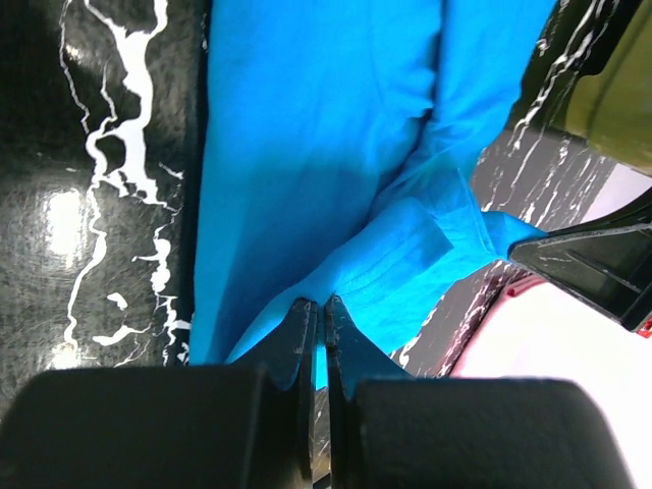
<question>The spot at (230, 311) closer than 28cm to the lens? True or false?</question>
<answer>true</answer>
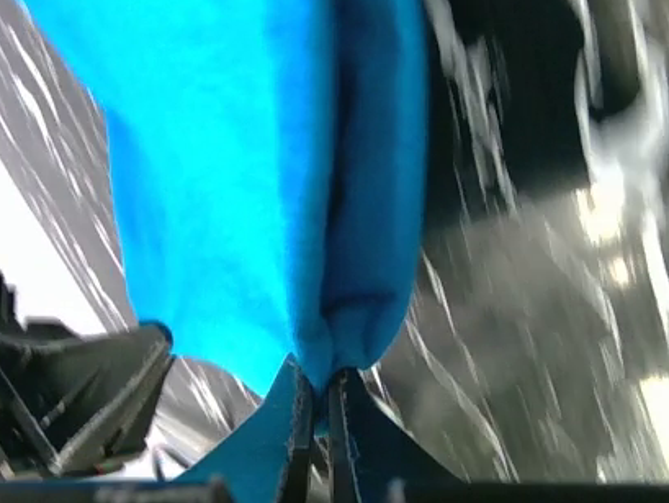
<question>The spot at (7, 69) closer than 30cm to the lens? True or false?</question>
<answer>false</answer>
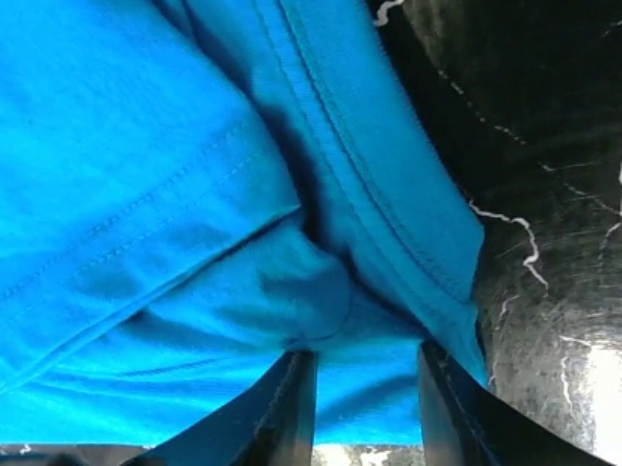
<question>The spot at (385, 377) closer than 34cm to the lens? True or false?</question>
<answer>true</answer>
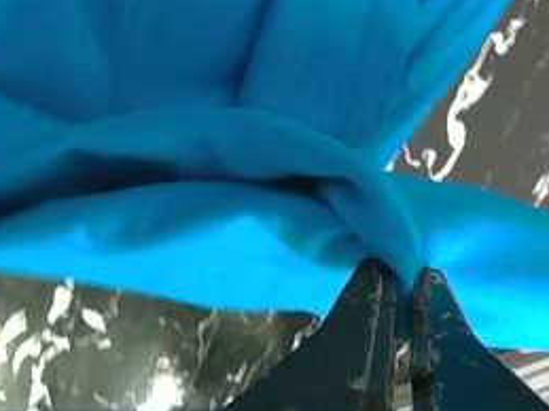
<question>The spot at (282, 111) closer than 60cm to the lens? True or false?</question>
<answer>true</answer>
